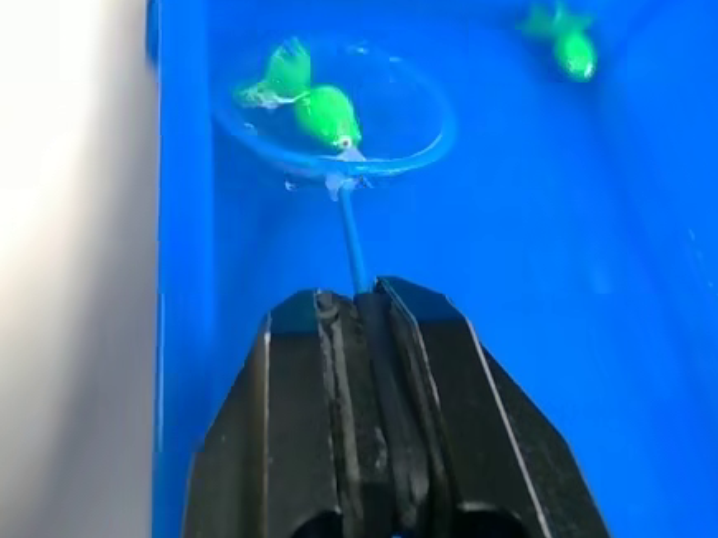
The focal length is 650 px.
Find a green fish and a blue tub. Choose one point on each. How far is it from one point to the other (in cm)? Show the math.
Green fish: at (565, 28), depth: about 26.0 cm
Blue tub: at (631, 226), depth: about 22.7 cm
Difference in the image plane: about 8.3 cm
Depth difference = 26.0 - 22.7 = 3.3 cm
Distance = sqrt(difference in the image plane^2 + depth difference^2) = sqrt(8.3^2 + 3.3^2) = 8.9 cm
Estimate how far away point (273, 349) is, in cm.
6.9
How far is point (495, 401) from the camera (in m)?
0.07
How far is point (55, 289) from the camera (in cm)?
17.8
